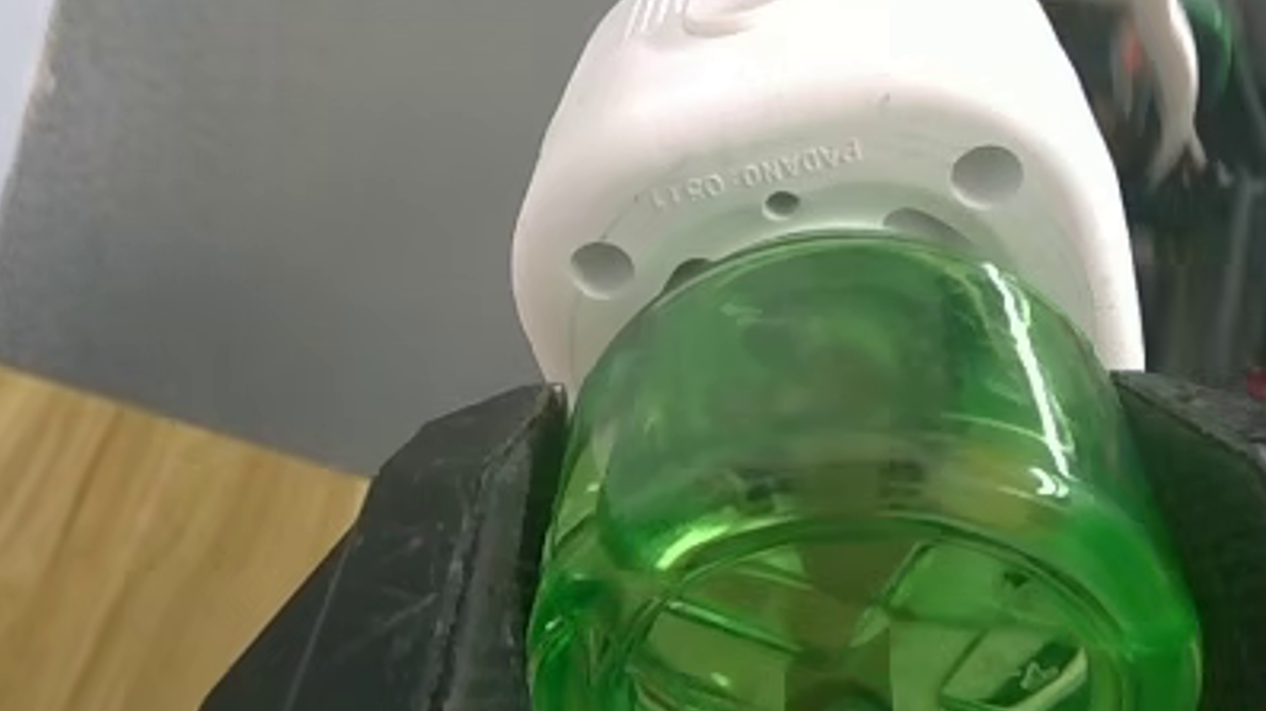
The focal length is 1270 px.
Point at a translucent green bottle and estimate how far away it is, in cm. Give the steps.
Location: (868, 626)
Edges: (546, 565), (1171, 565)
Size in the image = 1171 − 546 = 625 px
True size ≈ 3.9 cm
Distance = focal length × true size / size in the image = 1270 × 3.9 / 625 = 7.9 cm
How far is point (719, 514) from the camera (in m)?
0.08
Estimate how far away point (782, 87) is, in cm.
10.2
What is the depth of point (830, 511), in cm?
7.5
